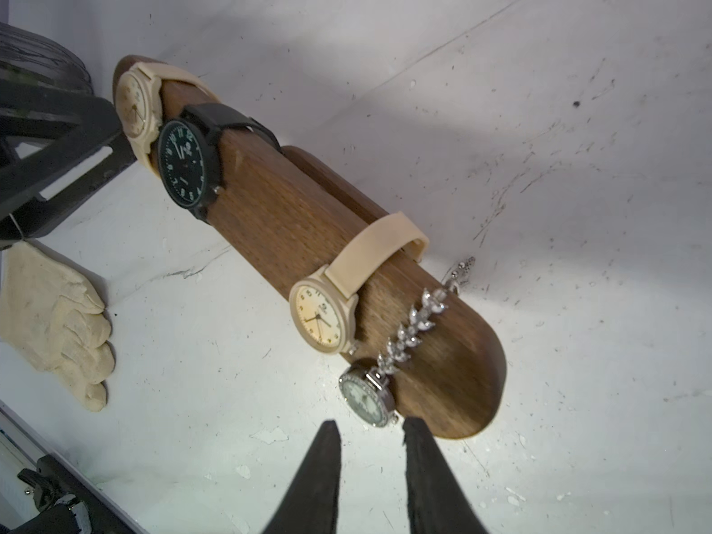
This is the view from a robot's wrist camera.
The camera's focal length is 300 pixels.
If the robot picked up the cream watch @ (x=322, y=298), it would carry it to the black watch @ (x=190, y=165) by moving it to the left in the frame.
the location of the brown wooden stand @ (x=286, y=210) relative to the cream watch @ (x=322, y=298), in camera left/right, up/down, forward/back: 1.8 cm to the left, 3.5 cm up and 1.5 cm forward
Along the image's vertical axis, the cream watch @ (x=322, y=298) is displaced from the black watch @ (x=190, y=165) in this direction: down.
